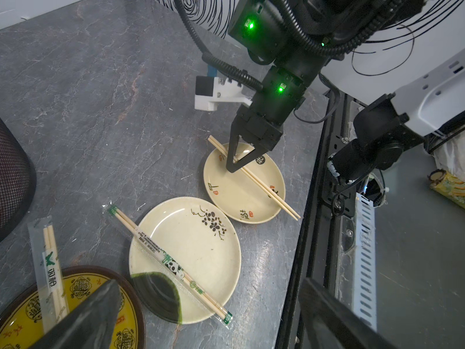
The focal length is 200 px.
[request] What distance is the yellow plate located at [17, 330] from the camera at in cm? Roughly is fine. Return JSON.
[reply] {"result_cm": 20}
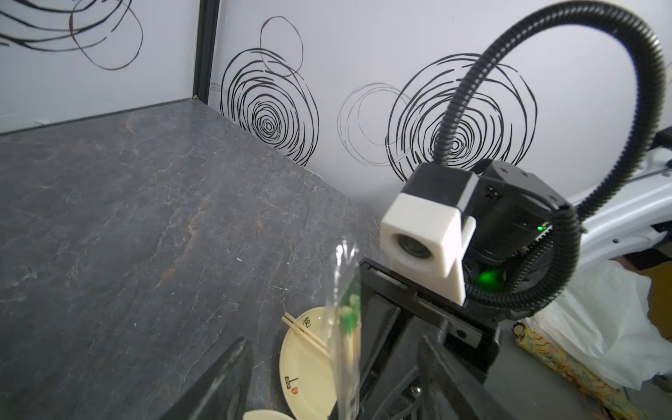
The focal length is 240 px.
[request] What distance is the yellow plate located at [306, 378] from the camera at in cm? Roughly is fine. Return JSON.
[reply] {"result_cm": 31}
